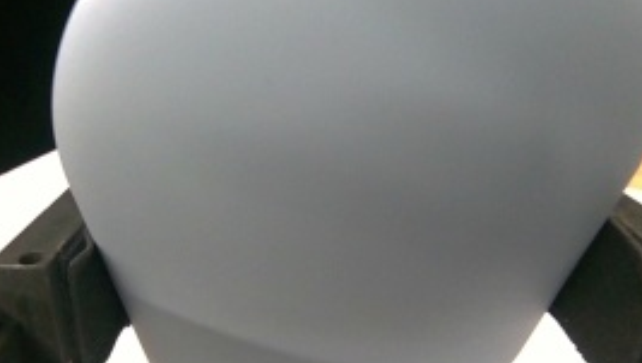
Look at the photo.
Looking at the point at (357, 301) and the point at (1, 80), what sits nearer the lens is the point at (357, 301).
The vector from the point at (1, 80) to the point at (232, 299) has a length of 123.5 cm.
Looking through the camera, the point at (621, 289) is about 7.7 cm away.
